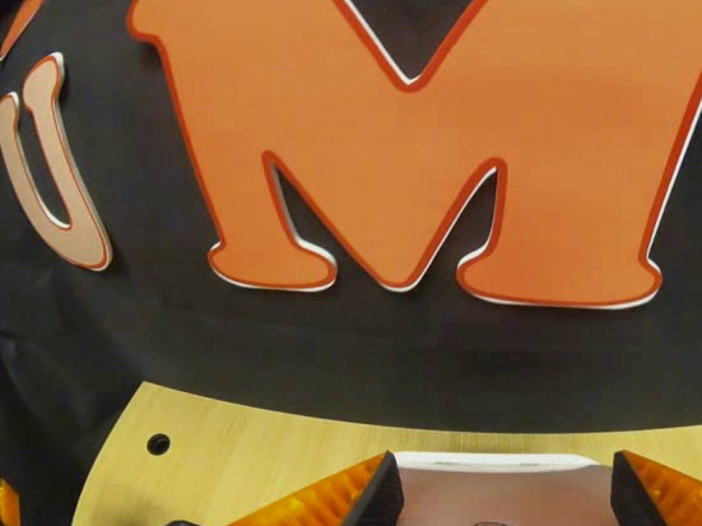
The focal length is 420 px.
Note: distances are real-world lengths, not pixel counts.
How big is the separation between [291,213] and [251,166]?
46 millimetres

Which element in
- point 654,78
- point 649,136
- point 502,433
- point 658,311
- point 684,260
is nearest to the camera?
point 654,78

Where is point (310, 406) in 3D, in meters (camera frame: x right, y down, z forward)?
(-0.081, 0.260, 0.638)

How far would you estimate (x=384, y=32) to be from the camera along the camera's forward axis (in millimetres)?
172

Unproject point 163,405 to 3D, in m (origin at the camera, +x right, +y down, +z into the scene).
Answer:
(-0.444, 0.325, 0.790)

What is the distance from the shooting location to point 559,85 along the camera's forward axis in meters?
0.159

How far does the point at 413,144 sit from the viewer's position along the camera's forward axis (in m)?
0.208

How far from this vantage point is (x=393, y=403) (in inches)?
21.11

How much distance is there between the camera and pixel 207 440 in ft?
2.285

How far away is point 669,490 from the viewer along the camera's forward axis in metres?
0.073

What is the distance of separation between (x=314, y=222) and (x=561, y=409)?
1.369ft

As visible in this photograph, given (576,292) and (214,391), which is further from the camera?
(214,391)

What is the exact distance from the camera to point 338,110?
0.679 ft

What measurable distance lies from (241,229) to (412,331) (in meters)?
0.183

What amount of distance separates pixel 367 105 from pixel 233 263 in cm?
19.0

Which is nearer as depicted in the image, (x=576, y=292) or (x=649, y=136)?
(x=649, y=136)

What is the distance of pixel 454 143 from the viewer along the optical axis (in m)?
0.200
